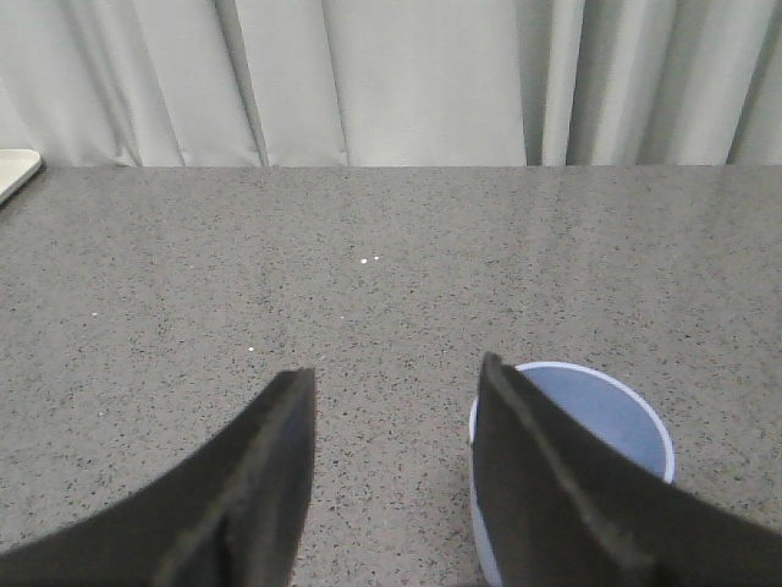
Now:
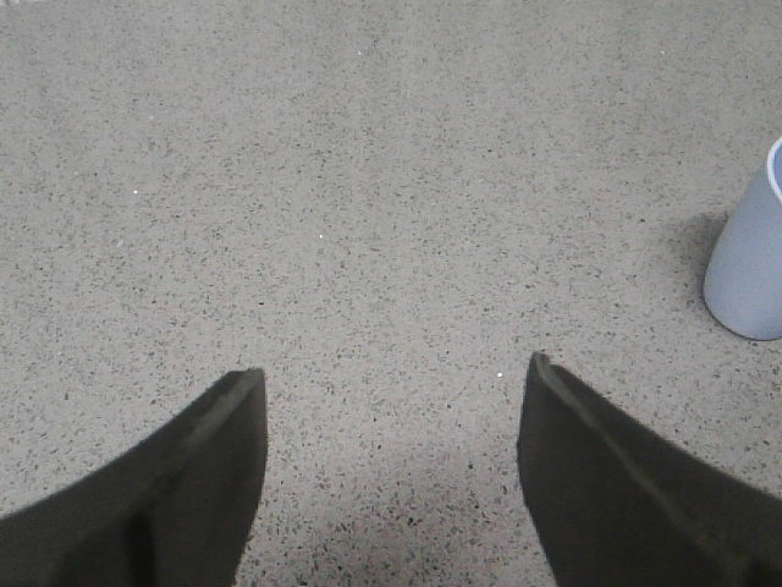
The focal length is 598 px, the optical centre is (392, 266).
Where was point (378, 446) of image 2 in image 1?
out of view
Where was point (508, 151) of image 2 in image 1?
[707, 339]
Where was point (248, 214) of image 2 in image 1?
[439, 353]
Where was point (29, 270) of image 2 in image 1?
[243, 366]
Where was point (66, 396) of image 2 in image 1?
hidden
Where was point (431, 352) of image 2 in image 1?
hidden
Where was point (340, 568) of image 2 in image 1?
out of view
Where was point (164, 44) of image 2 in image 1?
[381, 208]
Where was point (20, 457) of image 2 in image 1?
hidden
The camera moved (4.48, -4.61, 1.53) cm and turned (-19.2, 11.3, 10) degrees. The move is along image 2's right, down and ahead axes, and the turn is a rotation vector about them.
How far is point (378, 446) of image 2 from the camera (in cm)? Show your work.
Match in image 1: out of view, so can't triangulate
Depth by eye ~ 31.6 cm
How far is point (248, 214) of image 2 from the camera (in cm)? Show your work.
Match in image 1: (439, 353)
Lens distortion: small
Without the rotation = (439, 353) rotated by (19.2, -11.3, -10) degrees = (317, 152)
Parallax in x = 317 - 248 = 69 px
Pixels from centre = 317 - 392 = -75 px
Depth = (focal length * move right - pixels from centre * move ahead) / parallax = (598 * 4.48 - (-75) * 1.53) / 69 = (2679.04 - (-114.75)) / 69 = 2793.79 / 69 = 40.5 cm
